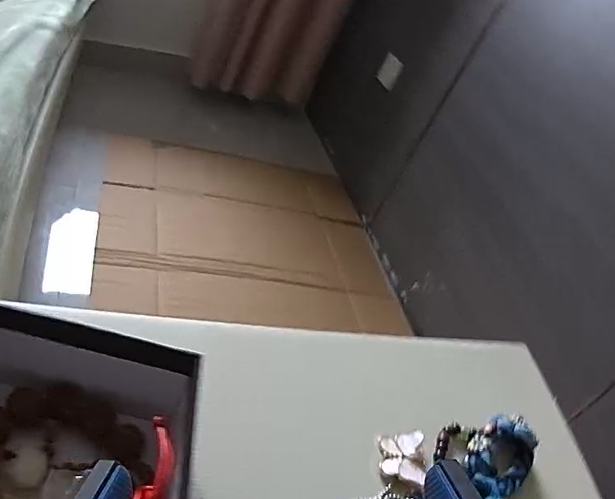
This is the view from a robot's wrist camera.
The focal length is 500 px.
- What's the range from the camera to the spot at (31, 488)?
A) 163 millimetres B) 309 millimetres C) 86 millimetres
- A
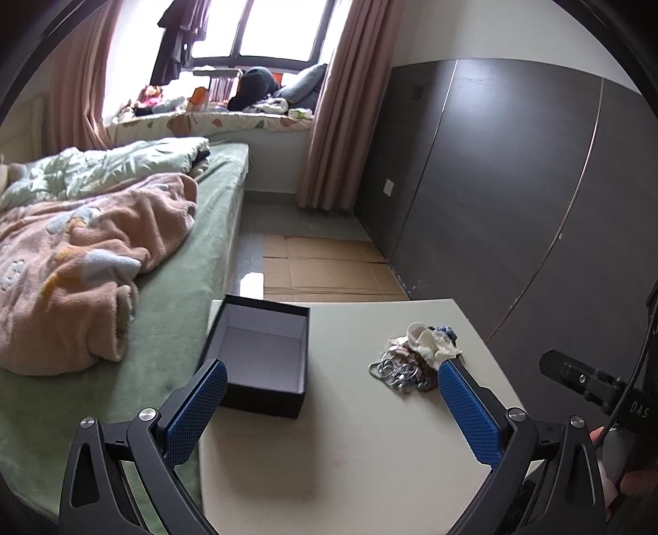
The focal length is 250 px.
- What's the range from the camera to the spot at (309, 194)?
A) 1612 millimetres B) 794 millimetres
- A
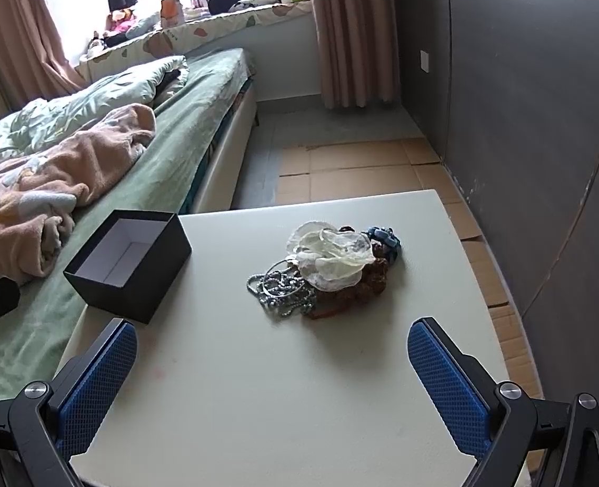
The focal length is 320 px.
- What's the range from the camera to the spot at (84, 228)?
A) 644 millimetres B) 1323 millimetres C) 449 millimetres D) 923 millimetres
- C
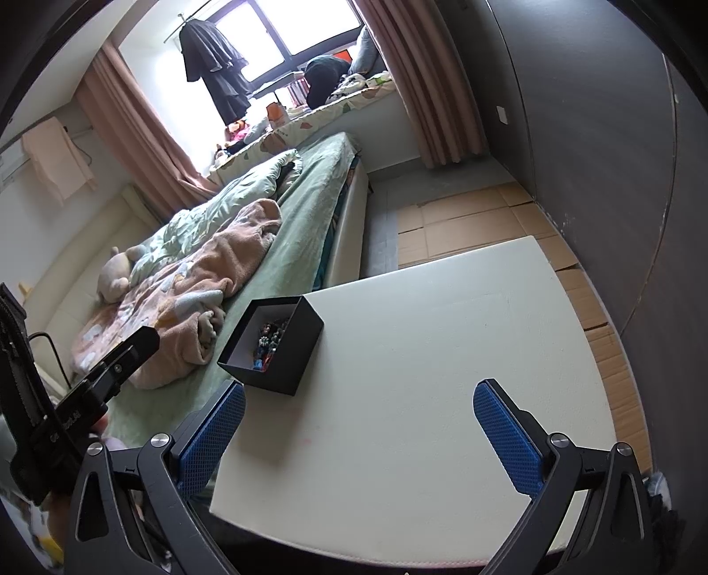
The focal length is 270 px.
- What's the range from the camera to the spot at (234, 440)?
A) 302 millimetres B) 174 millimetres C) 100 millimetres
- A
